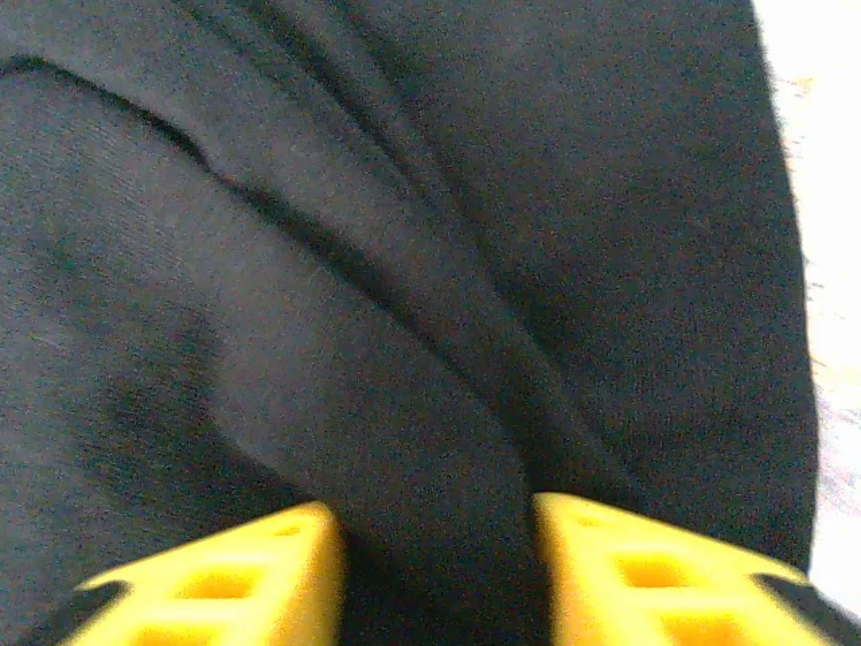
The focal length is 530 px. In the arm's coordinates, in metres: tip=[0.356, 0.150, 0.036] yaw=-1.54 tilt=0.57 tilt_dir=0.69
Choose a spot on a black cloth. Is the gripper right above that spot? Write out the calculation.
Black cloth: at (404, 404)
Spot straight below the gripper: (438, 522)
Gap right in the image ≈ 0.001 m
Gap up in the image ≈ 0.023 m
Image right, in the arm's axes = (cos(yaw), sin(yaw)) = (cos(-1.54), sin(-1.54)) = (0.031, -1.000)
Image up, in the arm's axes = (-sin(yaw), cos(yaw)) = (1.000, 0.031)
Move = gap right × image right + gap up × image up = 0.001 × (0.031, -1.000) + 0.023 × (1.000, 0.031) = (0.023, 0.000) m
New position = tip + move = (0.356, 0.150) + (0.023, 0.000) = (0.379, 0.150) m
Length of the move = √(0.023² + 0.000²) = 0.023 m
Lined up (within 0.02 m)? 0.023 ≥ 0.02, so no
